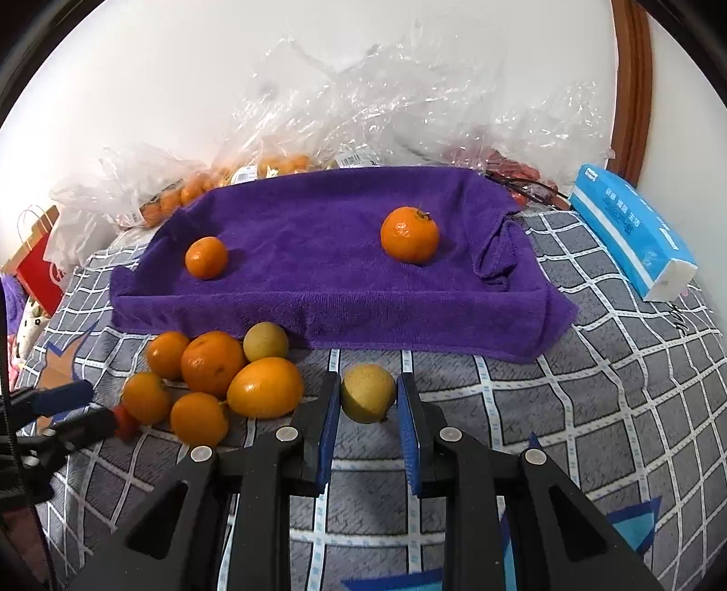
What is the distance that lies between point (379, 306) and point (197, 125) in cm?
51.0

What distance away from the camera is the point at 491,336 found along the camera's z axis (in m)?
0.147

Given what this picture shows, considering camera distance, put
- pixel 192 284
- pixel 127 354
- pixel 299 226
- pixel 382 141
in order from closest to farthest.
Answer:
pixel 127 354, pixel 192 284, pixel 299 226, pixel 382 141

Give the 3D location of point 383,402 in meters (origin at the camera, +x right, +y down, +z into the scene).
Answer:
(0.008, 0.041, 0.103)

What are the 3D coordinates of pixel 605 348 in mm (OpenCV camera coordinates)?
(162, 33, 135)

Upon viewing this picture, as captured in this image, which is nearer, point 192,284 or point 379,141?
point 192,284

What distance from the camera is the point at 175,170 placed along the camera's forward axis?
33.8cm

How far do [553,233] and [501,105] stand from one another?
26.4 centimetres

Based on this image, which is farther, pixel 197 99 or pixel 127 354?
pixel 197 99

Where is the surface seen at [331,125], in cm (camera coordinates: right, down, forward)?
(-4.3, -23.1, 33.2)

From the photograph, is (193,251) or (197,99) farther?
(197,99)

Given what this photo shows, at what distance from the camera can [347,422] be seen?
135 millimetres

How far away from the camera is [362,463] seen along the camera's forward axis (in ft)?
0.387

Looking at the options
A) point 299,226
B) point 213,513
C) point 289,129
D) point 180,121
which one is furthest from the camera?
point 180,121

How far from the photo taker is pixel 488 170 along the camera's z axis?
11.75 inches

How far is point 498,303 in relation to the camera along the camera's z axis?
13.9 cm

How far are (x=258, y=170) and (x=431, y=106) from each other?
0.241m

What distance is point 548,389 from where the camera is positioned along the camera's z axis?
12.6 centimetres

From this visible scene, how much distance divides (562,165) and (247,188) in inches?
17.36

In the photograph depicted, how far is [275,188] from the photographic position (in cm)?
31.0

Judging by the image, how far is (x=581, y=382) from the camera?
0.403 feet

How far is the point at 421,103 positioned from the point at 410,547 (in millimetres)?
363

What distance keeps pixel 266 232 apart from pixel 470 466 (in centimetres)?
27.4
